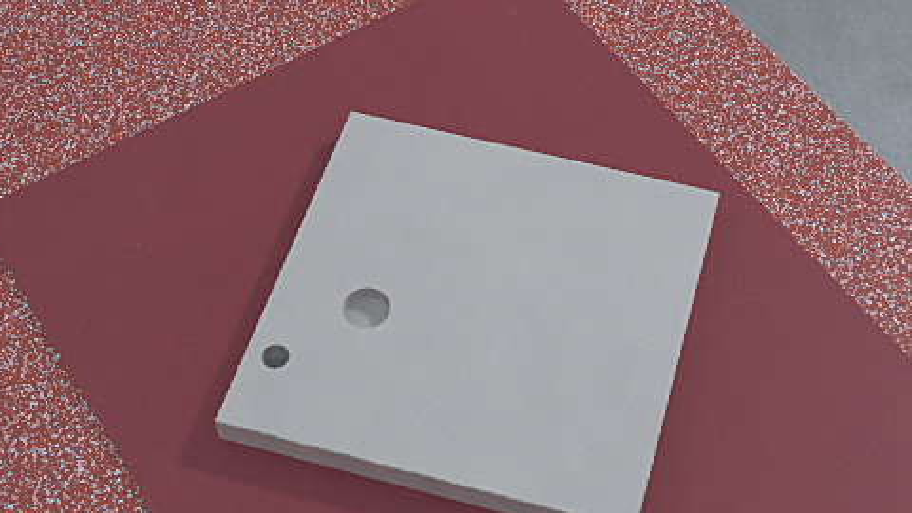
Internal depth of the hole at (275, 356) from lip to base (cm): 1.0 centimetres
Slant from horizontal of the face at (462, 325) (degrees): 0 deg
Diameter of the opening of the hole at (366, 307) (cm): 2.0 centimetres
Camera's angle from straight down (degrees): 36 deg
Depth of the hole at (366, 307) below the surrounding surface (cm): 0.7 centimetres
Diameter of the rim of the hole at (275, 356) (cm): 1.1 centimetres
